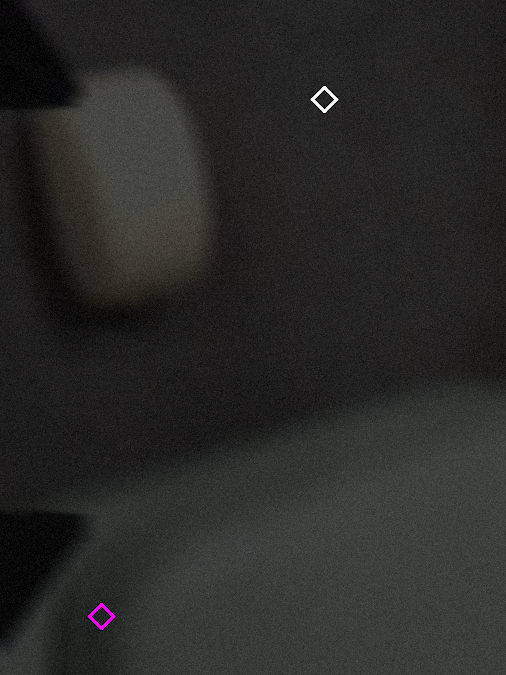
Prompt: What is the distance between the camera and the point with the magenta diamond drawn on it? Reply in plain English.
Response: About 21.5 cm.

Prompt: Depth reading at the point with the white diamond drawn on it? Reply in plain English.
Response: About 32.7 cm.

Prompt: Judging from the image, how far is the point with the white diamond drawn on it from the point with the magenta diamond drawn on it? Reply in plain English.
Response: About 19.0 cm.

